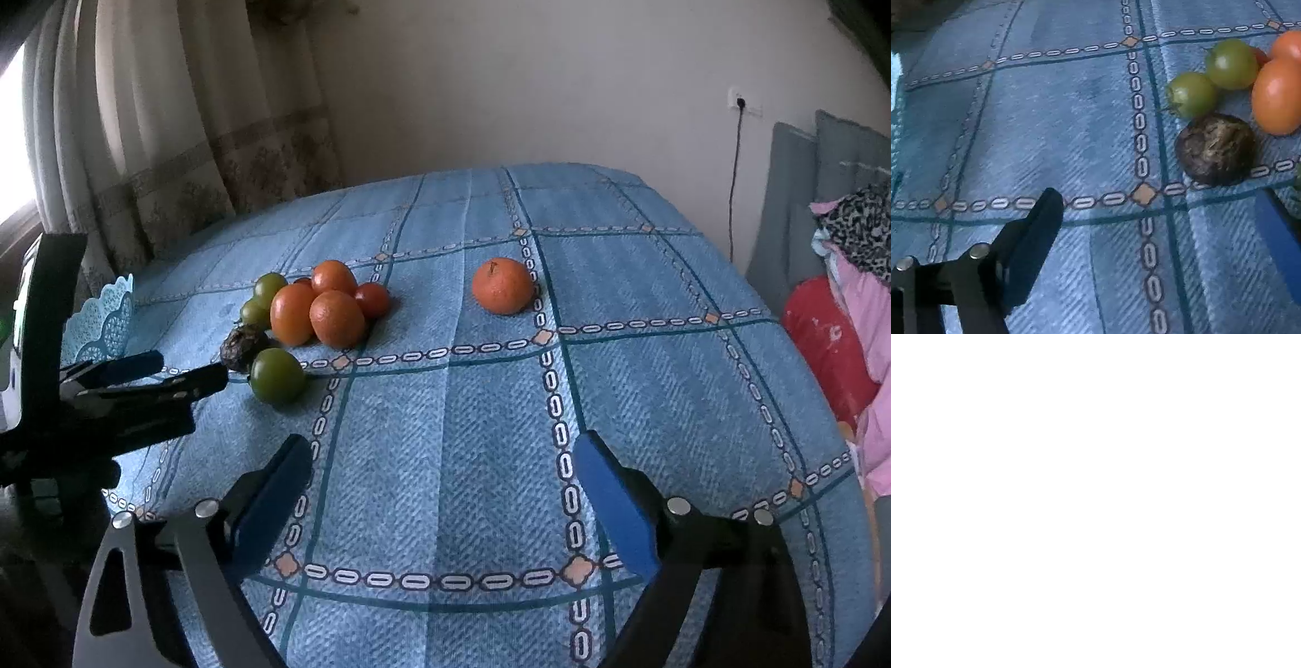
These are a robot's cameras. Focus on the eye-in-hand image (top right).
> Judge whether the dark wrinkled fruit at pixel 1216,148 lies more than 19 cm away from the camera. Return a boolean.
false
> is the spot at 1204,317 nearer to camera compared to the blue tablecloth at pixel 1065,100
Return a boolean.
true
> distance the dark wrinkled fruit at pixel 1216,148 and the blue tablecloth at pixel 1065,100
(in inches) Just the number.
4.2
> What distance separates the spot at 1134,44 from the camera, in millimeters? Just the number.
210
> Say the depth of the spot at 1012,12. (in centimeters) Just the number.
27.8
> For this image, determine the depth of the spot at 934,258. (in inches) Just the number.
5.8
